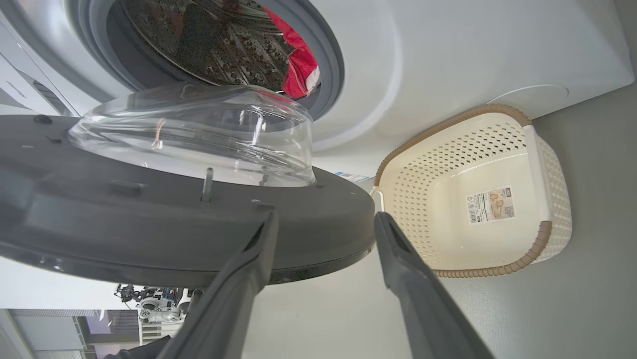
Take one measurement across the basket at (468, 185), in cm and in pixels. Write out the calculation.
Actual size ≈ 23.8 cm
Edges: (439, 124), (510, 273)
Apparent size = √((510 − 439)² + (273 − 124)²) = 165 px
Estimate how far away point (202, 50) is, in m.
0.57
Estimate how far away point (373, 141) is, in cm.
46.9
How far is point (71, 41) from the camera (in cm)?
27.3
